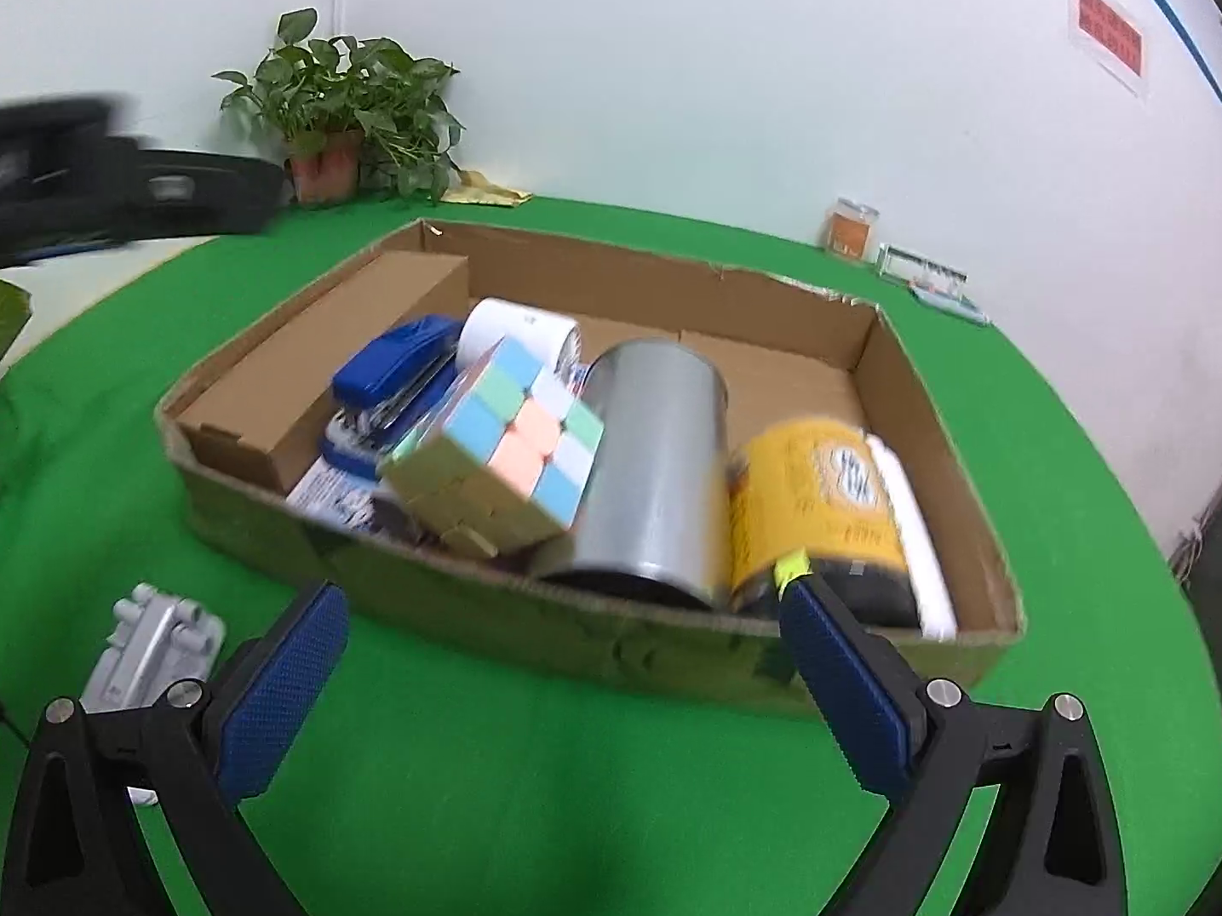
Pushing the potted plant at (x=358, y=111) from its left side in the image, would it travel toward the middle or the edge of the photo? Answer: The middle
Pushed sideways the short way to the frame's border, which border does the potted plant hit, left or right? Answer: Left
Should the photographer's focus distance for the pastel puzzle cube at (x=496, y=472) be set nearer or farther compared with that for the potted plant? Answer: Nearer
